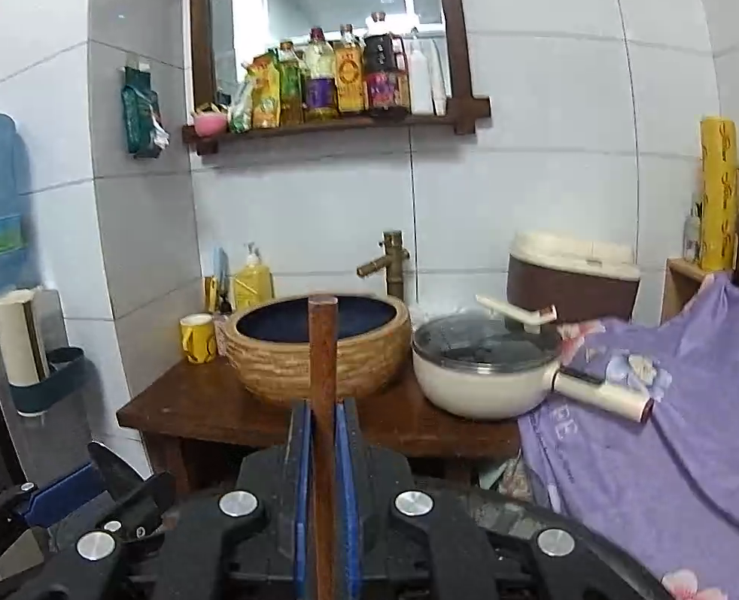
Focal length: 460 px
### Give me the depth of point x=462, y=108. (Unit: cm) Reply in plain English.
Its depth is about 100.0 cm.

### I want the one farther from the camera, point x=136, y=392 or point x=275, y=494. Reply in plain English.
Point x=136, y=392.

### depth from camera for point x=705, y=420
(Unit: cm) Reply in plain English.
Depth: 61.2 cm.

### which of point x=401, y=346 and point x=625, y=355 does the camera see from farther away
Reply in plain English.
I think point x=401, y=346.

